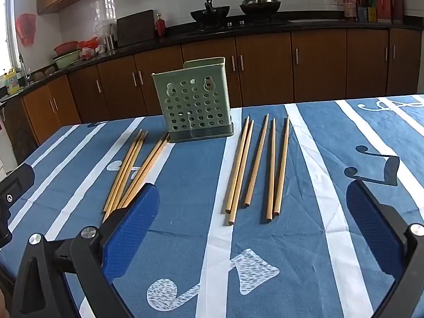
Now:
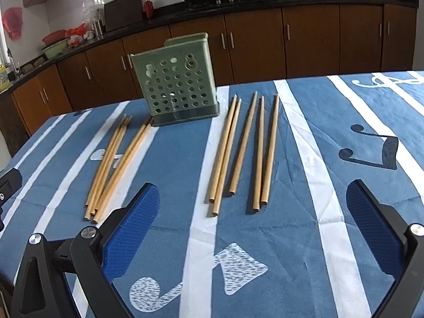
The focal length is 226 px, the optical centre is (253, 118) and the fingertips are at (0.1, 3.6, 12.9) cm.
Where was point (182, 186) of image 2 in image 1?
[199, 198]
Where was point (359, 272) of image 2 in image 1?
[362, 276]
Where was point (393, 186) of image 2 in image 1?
[393, 200]
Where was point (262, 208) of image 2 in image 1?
[274, 218]
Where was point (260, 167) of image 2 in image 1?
[272, 182]
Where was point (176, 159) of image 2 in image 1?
[192, 173]
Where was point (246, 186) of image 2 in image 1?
[259, 198]
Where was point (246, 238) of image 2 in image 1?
[260, 245]
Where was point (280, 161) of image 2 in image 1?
[291, 177]
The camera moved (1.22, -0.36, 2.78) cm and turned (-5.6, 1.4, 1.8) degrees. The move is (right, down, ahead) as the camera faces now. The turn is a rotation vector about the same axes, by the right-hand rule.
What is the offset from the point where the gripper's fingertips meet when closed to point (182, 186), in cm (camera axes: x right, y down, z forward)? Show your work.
Match in image 1: (199, 198)
Lens distortion: too large to triangulate
Depth by eye ≈ 26.2 cm
Right of the camera ≈ -8.8 cm
Down from the camera ≈ 8.4 cm
From the fingertips = (right, down, depth) - fingertips = (-8.8, 8.4, 26.2) - (0.1, 3.6, 12.9) = (-8.9, 4.8, 13.3) cm
Between the fingers? no
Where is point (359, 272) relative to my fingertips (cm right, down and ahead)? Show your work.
Match in image 1: (362, 276)
Lens distortion: too large to triangulate
Depth by eye ≈ 14.7 cm
Right of the camera ≈ 9.3 cm
Down from the camera ≈ 13.5 cm
From the fingertips = (right, down, depth) - fingertips = (9.3, 13.5, 14.7) - (0.1, 3.6, 12.9) = (9.2, 9.9, 1.8) cm
Between the fingers? no
